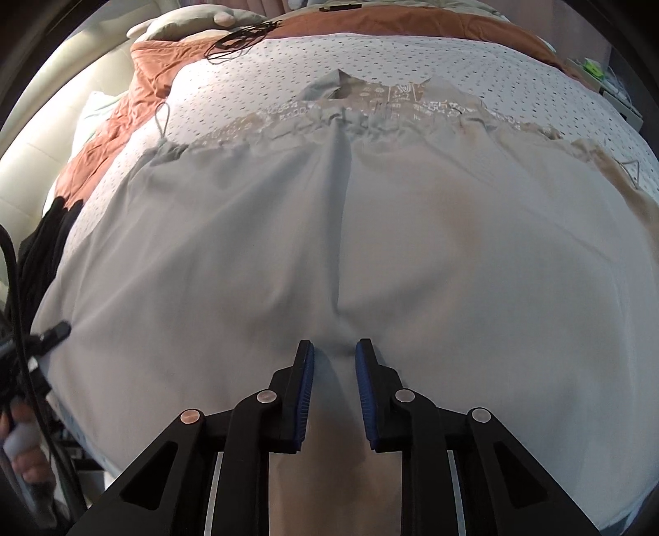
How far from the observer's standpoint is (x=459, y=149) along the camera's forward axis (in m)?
0.154

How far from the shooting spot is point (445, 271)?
0.381 ft

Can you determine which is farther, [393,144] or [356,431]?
[393,144]

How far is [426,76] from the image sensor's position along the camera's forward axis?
25.9cm

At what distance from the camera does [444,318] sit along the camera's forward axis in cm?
10.7

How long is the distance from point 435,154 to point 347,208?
0.266ft

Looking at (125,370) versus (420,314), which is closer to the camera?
(420,314)

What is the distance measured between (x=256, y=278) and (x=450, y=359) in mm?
110

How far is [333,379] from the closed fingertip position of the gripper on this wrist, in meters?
0.021

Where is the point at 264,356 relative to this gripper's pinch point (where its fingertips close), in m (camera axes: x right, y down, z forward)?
(-0.036, 0.001, -0.007)

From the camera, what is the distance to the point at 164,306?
0.146 meters

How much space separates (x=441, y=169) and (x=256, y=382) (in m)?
0.171

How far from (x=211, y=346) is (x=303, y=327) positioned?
5.7 centimetres

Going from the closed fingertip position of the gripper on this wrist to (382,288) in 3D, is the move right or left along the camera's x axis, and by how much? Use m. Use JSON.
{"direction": "right", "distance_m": 0.023}

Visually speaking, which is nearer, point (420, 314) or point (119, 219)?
point (420, 314)

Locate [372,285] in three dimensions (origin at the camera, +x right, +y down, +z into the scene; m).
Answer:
(0.020, 0.001, 0.124)

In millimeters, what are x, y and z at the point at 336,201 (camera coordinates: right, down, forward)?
(2, -50, 149)

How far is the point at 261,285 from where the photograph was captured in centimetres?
13.7

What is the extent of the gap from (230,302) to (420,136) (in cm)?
18.2

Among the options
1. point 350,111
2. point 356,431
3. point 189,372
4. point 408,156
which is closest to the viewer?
point 356,431

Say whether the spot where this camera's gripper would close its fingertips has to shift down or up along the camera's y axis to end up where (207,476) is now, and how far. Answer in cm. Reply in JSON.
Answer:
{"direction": "down", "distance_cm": 2.0}

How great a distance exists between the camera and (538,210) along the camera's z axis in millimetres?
120

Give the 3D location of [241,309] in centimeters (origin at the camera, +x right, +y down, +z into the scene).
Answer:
(-5.1, 1.4, 13.4)

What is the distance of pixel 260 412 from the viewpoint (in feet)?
0.228

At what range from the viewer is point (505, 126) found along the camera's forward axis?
15.7 centimetres

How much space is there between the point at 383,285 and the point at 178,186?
0.211 meters

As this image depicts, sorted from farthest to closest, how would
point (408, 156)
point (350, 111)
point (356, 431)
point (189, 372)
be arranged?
point (350, 111), point (408, 156), point (189, 372), point (356, 431)
